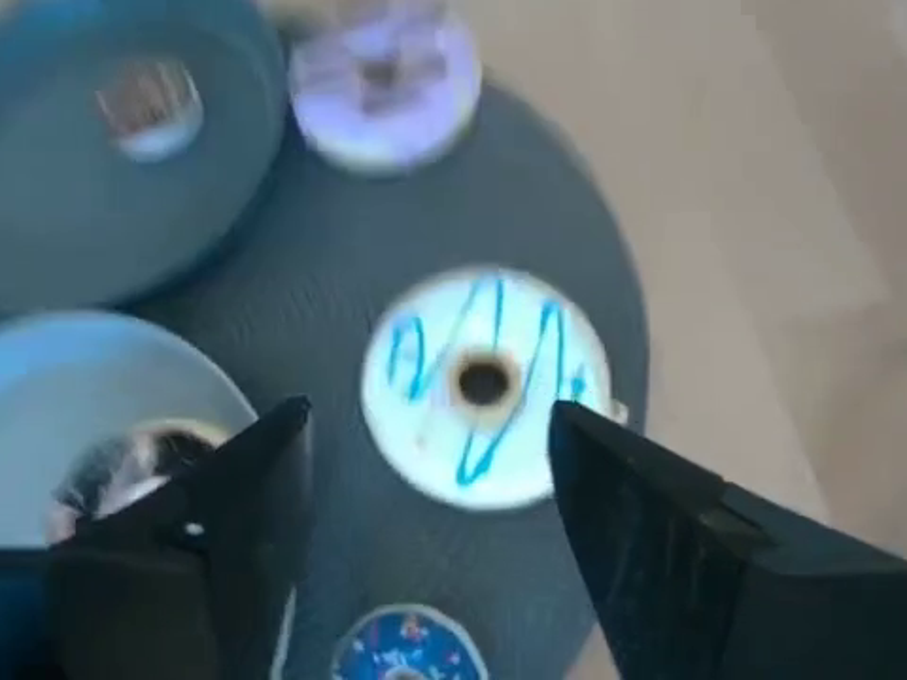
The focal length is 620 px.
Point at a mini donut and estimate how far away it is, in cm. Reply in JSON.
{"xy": [407, 645], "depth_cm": 18.6}
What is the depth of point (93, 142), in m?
0.301
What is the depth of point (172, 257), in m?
0.265
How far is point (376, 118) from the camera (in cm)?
24.4
